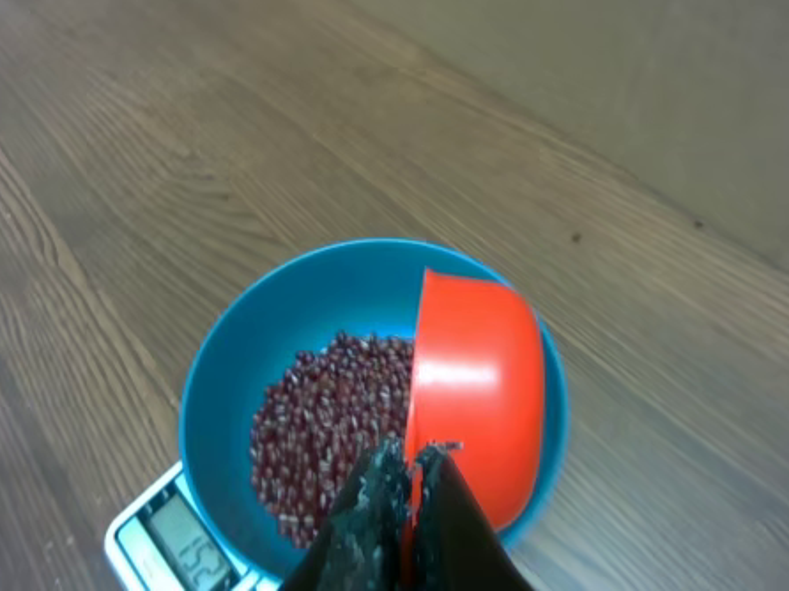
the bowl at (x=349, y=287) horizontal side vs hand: left
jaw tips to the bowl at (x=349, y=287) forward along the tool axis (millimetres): 209
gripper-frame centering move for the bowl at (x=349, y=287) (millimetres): 41 left, 68 down
